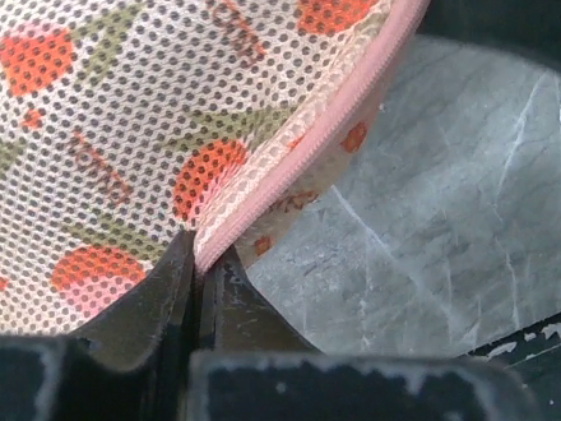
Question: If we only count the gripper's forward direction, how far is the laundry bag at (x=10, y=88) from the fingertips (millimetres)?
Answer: 31 millimetres

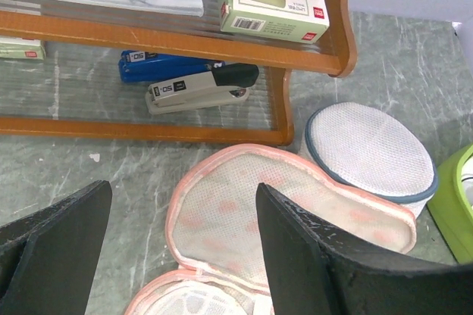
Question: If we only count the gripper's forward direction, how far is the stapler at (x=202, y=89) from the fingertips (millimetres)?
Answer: 243 millimetres

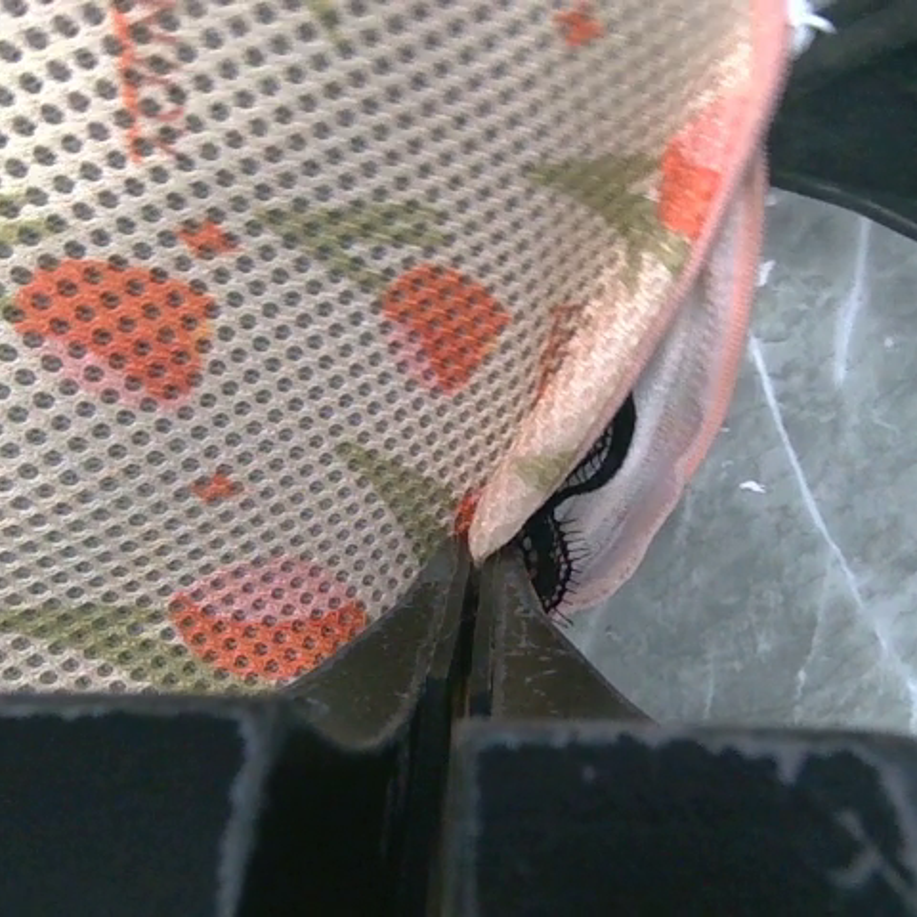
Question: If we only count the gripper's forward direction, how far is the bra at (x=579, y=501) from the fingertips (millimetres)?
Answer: 12 millimetres

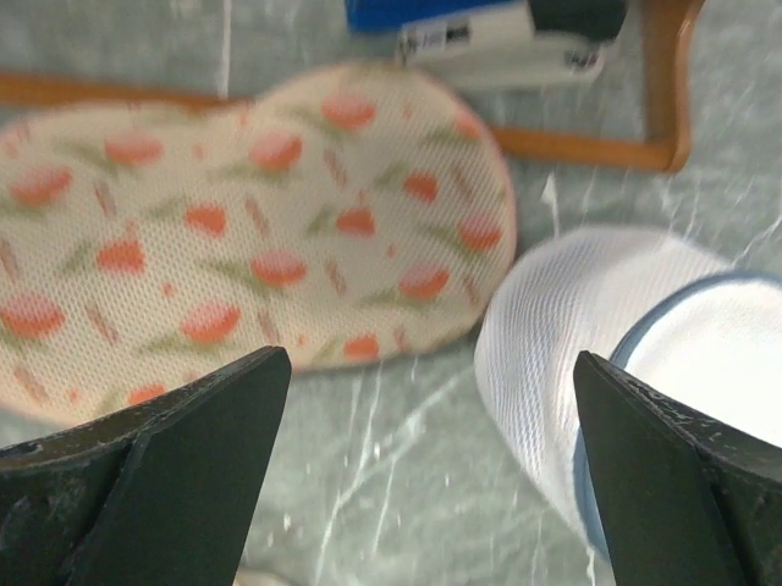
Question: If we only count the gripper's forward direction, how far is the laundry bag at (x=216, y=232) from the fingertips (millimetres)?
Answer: 120 millimetres

